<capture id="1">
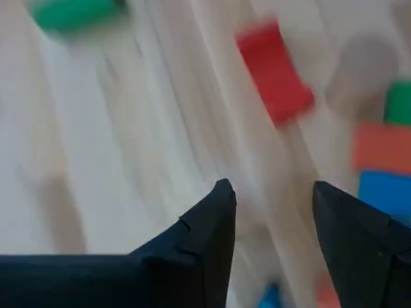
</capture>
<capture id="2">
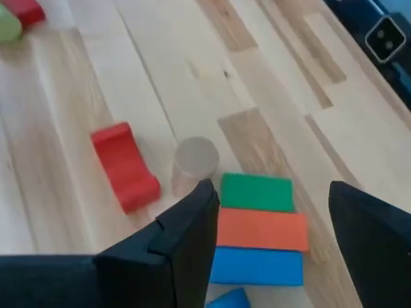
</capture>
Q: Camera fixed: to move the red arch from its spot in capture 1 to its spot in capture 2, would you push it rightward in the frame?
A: No.
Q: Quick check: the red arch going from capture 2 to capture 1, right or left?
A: Right.
